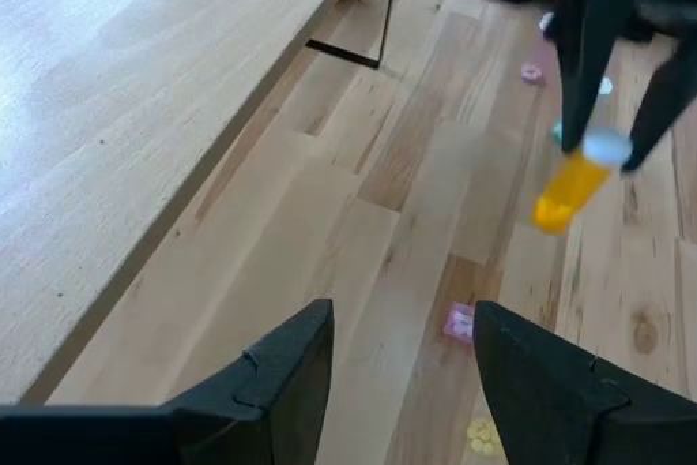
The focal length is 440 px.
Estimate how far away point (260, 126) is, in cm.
37.8
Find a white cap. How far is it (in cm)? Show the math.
Pixel: (606, 147)
Edges: (586, 136), (628, 158)
Size in pixels = sqrt((628 - 586)^2 + (158 - 136)^2) = 47 px
Actual size ≈ 2.5 cm
Distance from the camera = focal length * actual size / size in pixels = 440 * 2.5 / 47 = 23.4 cm
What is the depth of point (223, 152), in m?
0.181
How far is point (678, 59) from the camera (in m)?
0.225
